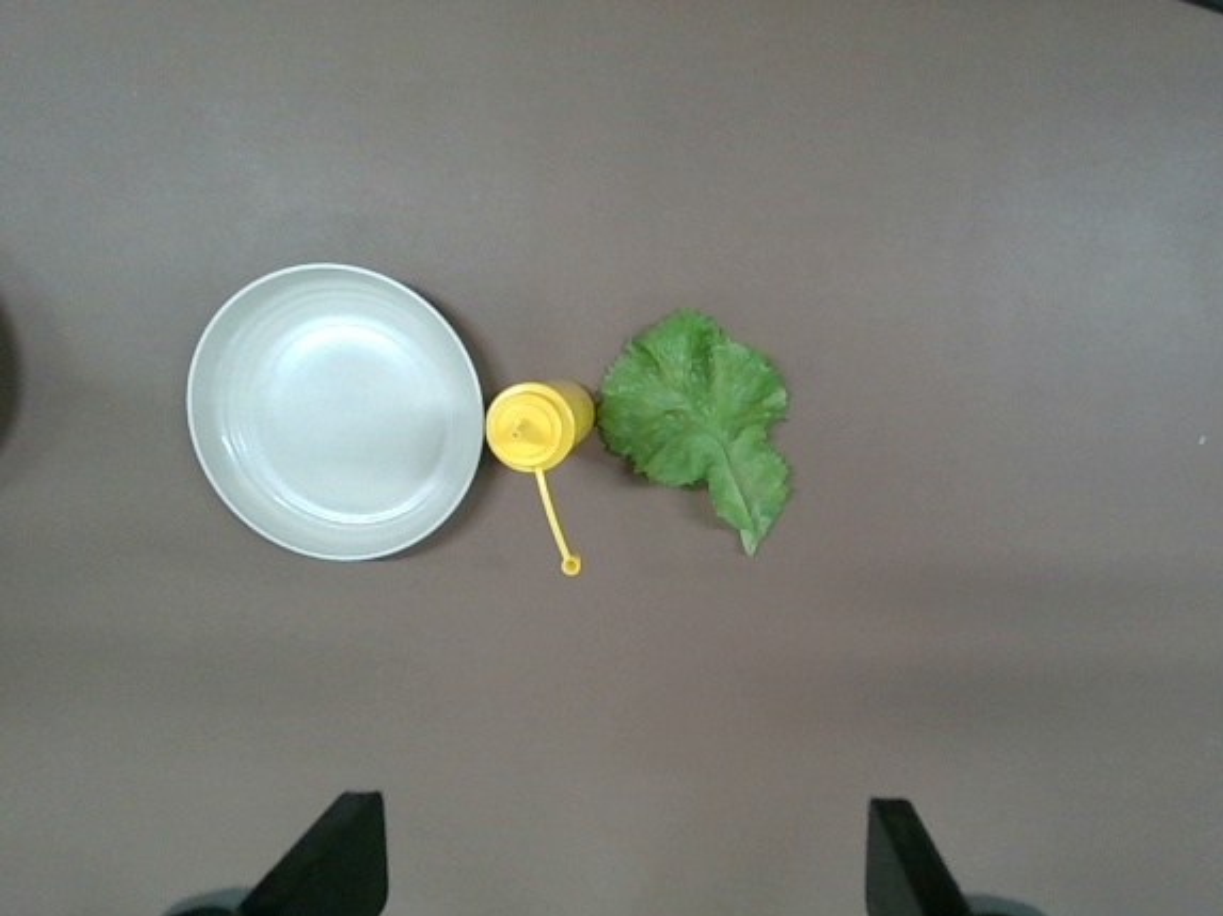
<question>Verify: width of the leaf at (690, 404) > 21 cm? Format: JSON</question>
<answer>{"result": false}</answer>
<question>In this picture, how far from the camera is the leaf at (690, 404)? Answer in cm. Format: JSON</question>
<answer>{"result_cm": 56.7}</answer>
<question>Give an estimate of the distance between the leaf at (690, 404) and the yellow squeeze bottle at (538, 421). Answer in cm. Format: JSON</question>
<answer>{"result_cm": 16.3}</answer>
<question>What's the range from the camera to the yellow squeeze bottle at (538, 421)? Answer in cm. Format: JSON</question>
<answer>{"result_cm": 42.6}</answer>
